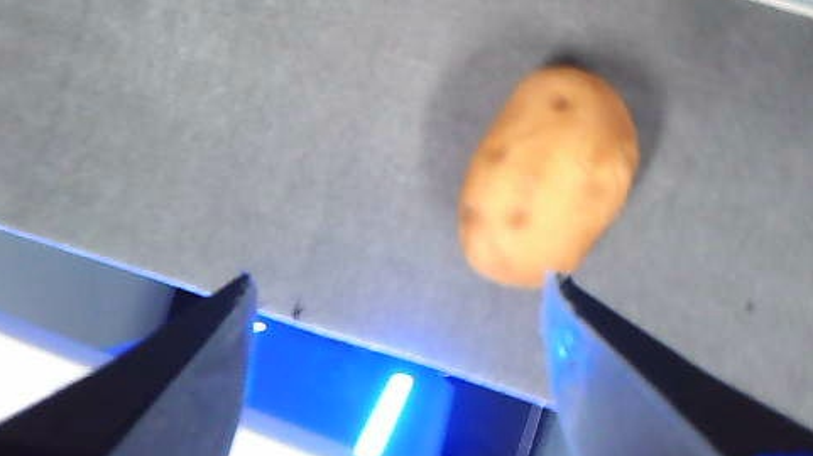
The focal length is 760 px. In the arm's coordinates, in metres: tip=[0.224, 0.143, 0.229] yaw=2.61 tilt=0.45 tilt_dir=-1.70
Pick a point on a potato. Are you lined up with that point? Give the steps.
Potato: at (553, 166)
Going straight down, the gripper lands at: (485, 231)
Error right in the picture ≈ 0.026 m
Error up in the picture ≈ 0.027 m
Picture right, in the arm's axes = (cos(yaw), sin(yaw)) = (cos(2.61), sin(2.61)) = (-0.862, 0.507)
Picture up, in the arm's axes = (-sin(yaw), cos(yaw)) = (-0.507, -0.862)
Move = error right × picture right + error up × picture up = 0.026 × (-0.862, 0.507) + 0.027 × (-0.507, -0.862) = (-0.036, -0.010) m
New position = tip + move = (0.224, 0.143) + (-0.036, -0.010) = (0.188, 0.133) m
Length of the move = √((-0.036)² + (-0.010)²) = 0.037 m
Lined up (within 0.02 m)? 0.037 ≥ 0.02, so no
